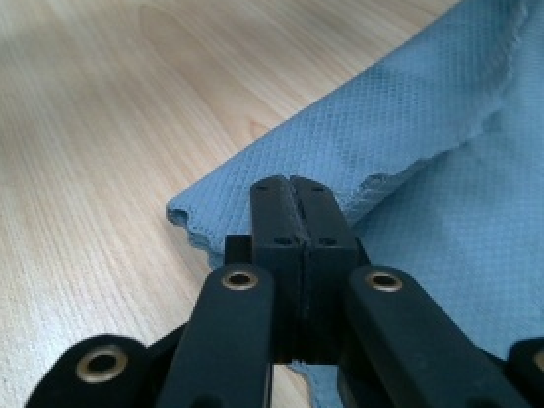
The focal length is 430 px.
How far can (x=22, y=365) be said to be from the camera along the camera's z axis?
0.426 feet

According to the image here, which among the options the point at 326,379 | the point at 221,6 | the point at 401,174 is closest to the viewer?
the point at 326,379

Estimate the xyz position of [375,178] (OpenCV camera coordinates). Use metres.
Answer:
(0.038, -0.010, 0.161)

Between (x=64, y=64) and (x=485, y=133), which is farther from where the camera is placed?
(x=64, y=64)

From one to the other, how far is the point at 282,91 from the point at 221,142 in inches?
1.66

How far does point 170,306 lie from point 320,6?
192 millimetres

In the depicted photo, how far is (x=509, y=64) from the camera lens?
199mm

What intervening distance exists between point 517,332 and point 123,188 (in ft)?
0.472

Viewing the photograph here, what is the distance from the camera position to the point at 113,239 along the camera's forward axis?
0.157 m

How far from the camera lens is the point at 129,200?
0.551 ft

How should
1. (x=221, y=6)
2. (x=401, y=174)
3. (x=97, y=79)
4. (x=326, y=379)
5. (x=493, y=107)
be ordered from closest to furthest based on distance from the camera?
1. (x=326, y=379)
2. (x=401, y=174)
3. (x=493, y=107)
4. (x=97, y=79)
5. (x=221, y=6)

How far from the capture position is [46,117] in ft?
0.653

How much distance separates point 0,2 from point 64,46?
0.079 m

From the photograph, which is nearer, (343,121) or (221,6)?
(343,121)

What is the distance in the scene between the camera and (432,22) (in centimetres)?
21.7

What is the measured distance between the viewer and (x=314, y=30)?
23.3cm

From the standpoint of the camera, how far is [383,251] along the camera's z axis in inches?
5.73

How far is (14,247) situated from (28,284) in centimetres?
1.9

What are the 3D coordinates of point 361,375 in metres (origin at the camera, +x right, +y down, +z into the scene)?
(0.014, 0.028, 0.070)

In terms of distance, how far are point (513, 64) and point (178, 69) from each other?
6.30 inches

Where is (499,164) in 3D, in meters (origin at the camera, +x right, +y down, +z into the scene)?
(0.088, -0.015, 0.170)

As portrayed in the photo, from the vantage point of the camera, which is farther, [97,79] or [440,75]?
[97,79]

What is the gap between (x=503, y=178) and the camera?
0.166 metres
